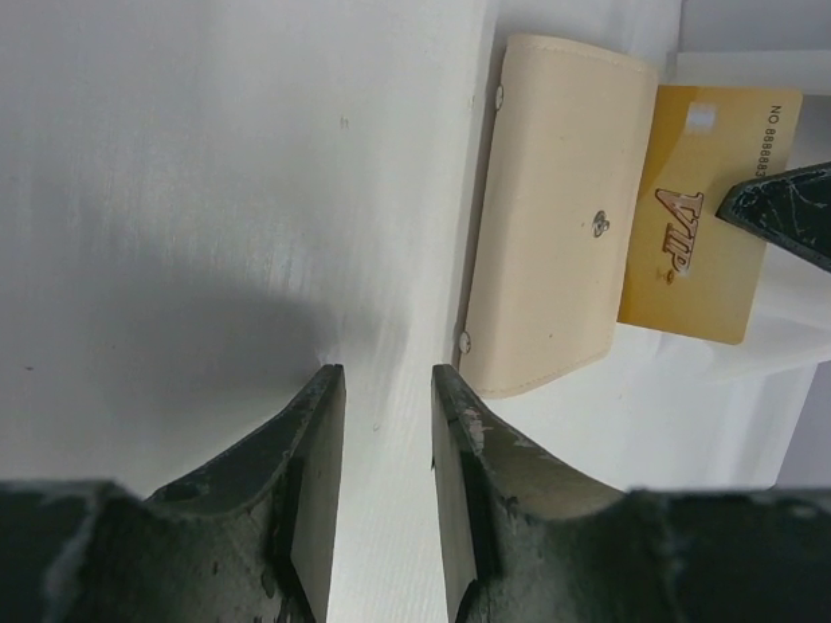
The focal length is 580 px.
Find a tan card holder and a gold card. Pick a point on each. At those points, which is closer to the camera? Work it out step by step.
Tan card holder: pixel (576, 89), depth ≈ 16.2 cm
Gold card: pixel (722, 129), depth ≈ 18.9 cm
Depths: 16.2 < 18.9
Closer: tan card holder
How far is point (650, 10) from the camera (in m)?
0.21
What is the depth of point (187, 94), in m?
0.11
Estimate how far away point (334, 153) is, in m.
0.13
